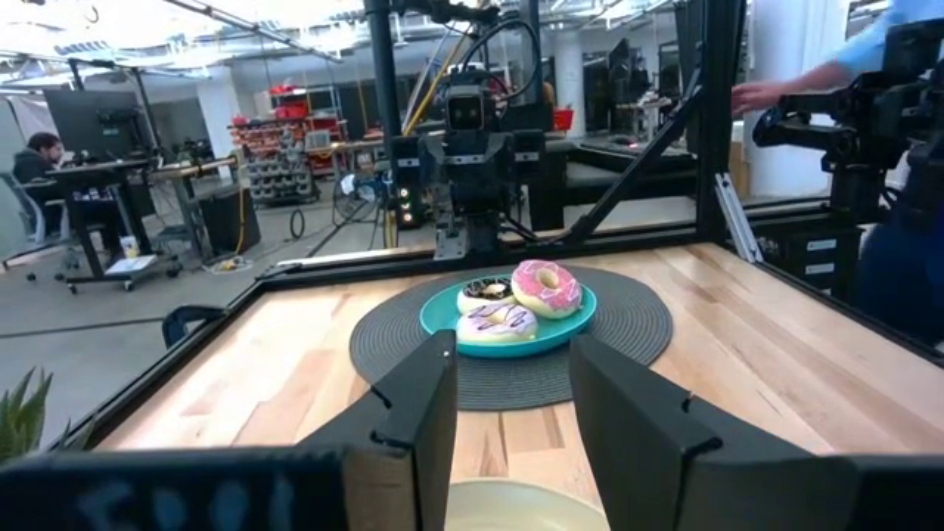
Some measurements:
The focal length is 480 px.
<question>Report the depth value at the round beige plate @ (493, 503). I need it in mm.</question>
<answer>about 263 mm</answer>
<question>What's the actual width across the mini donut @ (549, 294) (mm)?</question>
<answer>about 72 mm</answer>
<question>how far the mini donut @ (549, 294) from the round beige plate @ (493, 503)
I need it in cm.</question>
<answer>about 22.6 cm</answer>
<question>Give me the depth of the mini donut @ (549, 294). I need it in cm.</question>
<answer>about 45.3 cm</answer>
